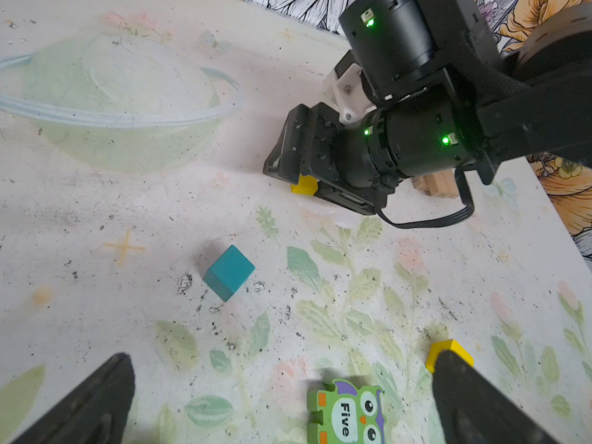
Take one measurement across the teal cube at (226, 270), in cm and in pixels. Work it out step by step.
True size ≈ 2.9 cm
Endpoints: (216, 260), (241, 285)
Apparent size = √((241 − 216)² + (285 − 260)²) = 35 px
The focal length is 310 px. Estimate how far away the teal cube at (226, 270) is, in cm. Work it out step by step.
Distance = focal length × true size / apparent size = 310 × 2.9 / 35 = 25.7 cm
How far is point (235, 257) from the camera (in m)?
0.273
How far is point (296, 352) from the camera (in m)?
0.288
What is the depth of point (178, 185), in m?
0.319
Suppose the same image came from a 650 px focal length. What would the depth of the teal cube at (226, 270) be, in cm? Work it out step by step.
Distance = focal length × true size / apparent size = 650 × 2.9 / 35 = 53.9 cm
